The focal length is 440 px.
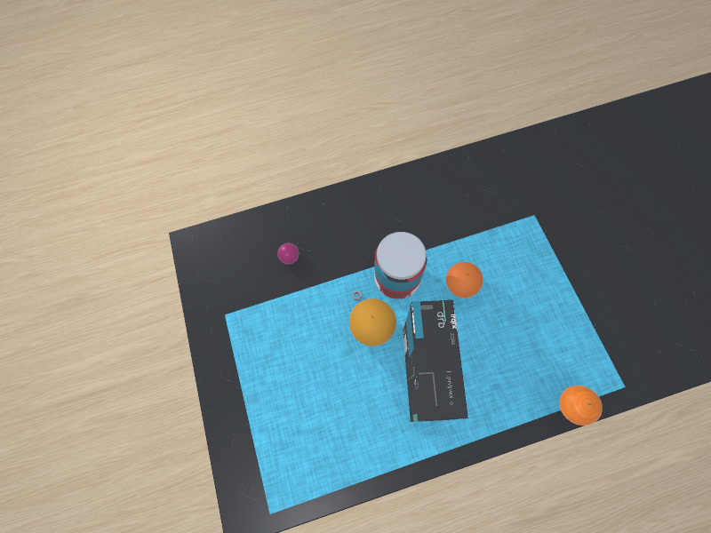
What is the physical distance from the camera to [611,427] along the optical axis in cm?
135.6

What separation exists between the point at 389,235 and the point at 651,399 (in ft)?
1.70

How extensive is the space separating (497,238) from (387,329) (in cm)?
29.2

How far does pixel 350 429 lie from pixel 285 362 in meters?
0.16

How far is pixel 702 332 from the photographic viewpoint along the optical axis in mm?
766

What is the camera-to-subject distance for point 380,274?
0.72 meters

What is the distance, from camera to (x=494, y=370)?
2.477ft

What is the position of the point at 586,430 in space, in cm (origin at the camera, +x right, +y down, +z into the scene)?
(71.4, 50.8, 135.6)

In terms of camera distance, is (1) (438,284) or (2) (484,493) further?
(2) (484,493)

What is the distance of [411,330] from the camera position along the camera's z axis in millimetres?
618

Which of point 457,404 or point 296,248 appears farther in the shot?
point 296,248

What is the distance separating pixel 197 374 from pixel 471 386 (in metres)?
0.48

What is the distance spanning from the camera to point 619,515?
1.27 m

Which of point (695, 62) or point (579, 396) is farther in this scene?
point (695, 62)

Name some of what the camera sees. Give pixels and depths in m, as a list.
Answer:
- box [434,362]: 0.571 m
- jar [399,265]: 0.698 m
- ball [288,253]: 0.807 m

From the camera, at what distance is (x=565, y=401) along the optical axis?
69.5 cm

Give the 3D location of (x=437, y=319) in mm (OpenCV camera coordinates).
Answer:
(111, 71, 591)

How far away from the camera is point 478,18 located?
1.95 m
